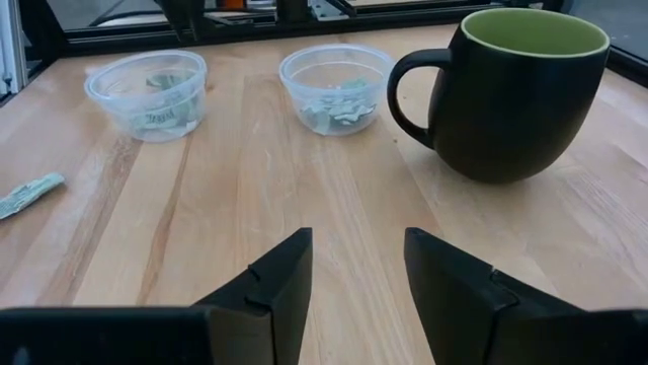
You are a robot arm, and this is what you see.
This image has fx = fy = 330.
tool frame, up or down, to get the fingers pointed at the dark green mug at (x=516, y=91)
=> Move up.
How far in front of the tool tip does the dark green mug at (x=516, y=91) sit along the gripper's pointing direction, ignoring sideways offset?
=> Looks like 10.0 centimetres.
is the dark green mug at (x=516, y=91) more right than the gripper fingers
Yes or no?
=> yes
